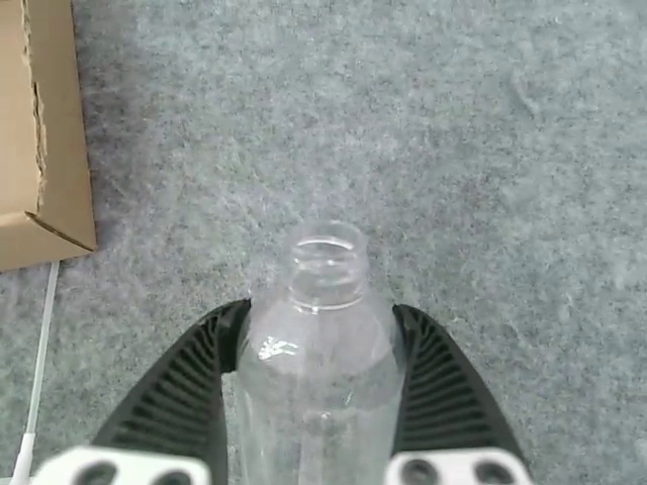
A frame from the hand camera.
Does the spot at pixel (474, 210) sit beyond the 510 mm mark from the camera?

no

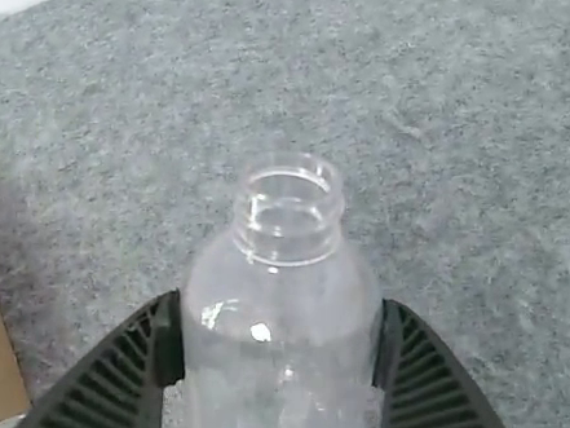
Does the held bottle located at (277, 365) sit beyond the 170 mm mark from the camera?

no

